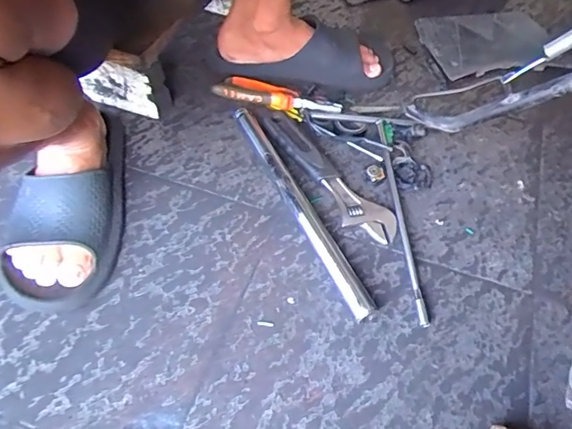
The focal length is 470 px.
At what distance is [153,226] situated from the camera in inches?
21.43

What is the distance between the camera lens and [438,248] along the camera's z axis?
0.539 meters

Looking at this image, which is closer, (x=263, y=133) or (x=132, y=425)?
(x=132, y=425)

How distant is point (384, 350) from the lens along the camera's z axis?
46.6 centimetres

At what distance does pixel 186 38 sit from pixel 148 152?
0.861 ft

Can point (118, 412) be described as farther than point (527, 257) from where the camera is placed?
No

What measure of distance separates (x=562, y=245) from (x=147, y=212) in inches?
19.52

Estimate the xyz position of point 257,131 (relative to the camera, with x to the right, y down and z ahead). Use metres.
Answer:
(-0.037, -0.110, 0.614)

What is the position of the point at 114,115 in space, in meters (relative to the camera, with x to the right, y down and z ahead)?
(-0.233, -0.134, 0.642)

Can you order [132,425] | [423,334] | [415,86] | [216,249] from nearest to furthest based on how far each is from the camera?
1. [132,425]
2. [423,334]
3. [216,249]
4. [415,86]

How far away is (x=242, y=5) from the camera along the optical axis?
62.7 centimetres

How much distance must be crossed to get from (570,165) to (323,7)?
48.8 cm

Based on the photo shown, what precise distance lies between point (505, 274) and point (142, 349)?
398 mm

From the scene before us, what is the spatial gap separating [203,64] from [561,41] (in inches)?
19.00

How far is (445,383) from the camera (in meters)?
0.448

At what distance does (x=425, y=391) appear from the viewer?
444 millimetres

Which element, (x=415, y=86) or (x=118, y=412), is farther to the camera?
(x=415, y=86)

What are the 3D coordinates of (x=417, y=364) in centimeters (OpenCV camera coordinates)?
(13.1, 14.9, 45.9)

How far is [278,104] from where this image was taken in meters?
0.634

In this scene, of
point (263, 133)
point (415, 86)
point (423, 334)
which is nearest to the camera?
point (423, 334)

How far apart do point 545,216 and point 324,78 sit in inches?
13.94

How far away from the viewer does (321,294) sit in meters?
0.501

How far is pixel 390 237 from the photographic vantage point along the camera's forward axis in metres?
0.535
